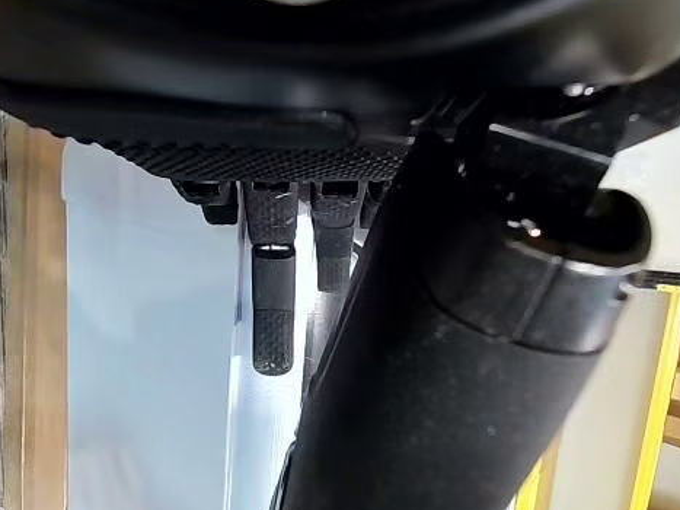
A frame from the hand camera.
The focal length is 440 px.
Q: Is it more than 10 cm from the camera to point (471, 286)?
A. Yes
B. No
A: B
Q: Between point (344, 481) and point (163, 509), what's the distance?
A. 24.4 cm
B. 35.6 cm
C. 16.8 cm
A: A
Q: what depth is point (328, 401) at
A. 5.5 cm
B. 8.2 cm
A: B
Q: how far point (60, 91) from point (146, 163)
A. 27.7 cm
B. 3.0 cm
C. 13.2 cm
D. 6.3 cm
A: B
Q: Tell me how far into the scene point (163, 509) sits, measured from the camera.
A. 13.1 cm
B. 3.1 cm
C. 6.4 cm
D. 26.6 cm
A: D
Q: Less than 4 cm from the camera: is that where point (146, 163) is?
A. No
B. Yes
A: A
